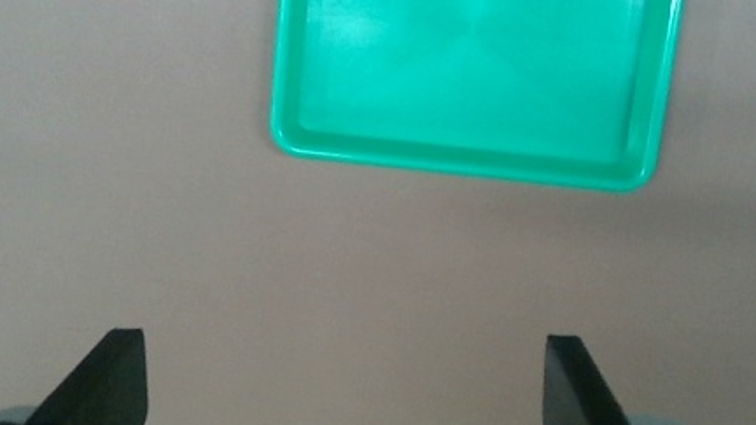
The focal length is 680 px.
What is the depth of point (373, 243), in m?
0.636
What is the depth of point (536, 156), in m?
0.610
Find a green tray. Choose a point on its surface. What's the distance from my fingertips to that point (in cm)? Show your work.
Where the fingertips would meet: pixel (346, 375), depth: about 16.4 cm
Green tray: pixel (478, 25), depth: about 59.5 cm
Forward = object depth - fingertip depth = 59.5 - 16.4 = 43.1 cm
Right of the fingertips: about 8.9 cm
Down from the fingertips: about -14.5 cm
Distance = sqrt(forward^2 + right^2 + down^2) = sqrt(43.1^2 + 8.9^2 + (-14.5)^2) = 46.3 cm
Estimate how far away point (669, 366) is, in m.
0.641
